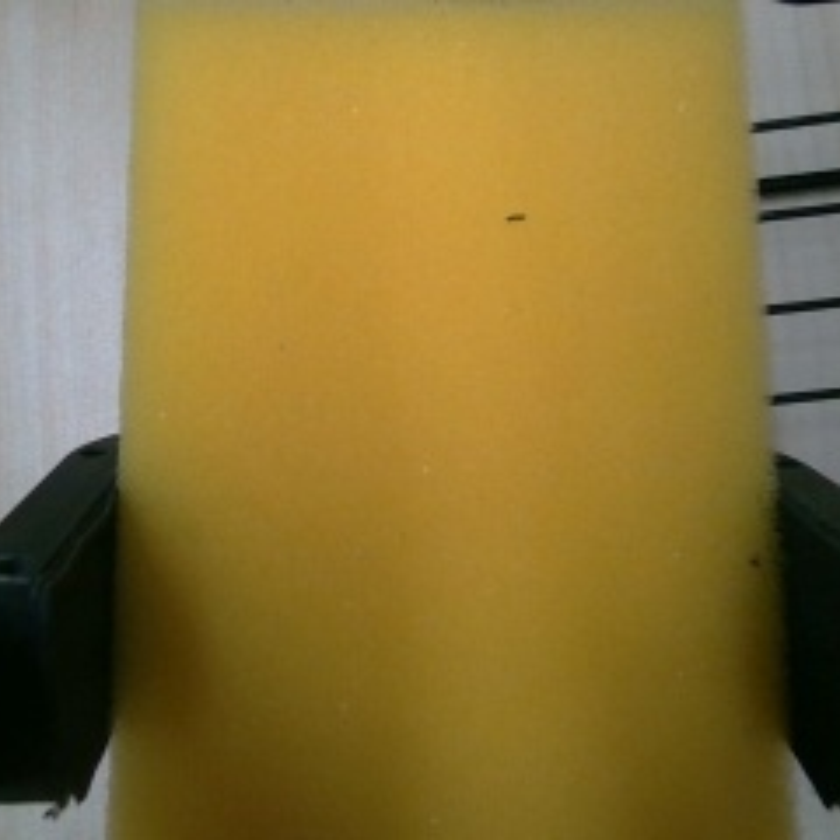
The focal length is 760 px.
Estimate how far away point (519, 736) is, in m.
0.065
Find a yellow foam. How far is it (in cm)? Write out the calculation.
Position in the image: (439, 435)
Edge pixels: (124, 420), (764, 420)
Apparent size = 764 − 124 = 640 px
Actual size ≈ 6.0 cm
Depth = focal length × actual size ÷ apparent size = 760 × 6.0 ÷ 640 = 7.1 cm
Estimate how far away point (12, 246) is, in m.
0.194
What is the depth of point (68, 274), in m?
0.192
